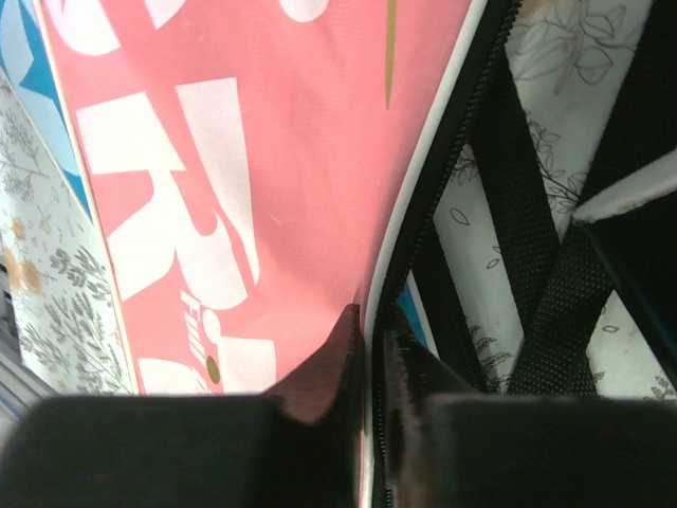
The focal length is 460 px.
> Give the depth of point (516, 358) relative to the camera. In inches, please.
Approx. 6.2 inches.
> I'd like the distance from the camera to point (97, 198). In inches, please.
Approx. 8.4 inches.
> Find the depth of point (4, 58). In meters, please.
Approx. 0.263 meters.
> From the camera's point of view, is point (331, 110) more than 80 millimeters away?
Yes.
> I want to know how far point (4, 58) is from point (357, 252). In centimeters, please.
Approx. 24.4 centimeters.
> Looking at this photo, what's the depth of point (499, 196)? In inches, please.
Approx. 5.8 inches.
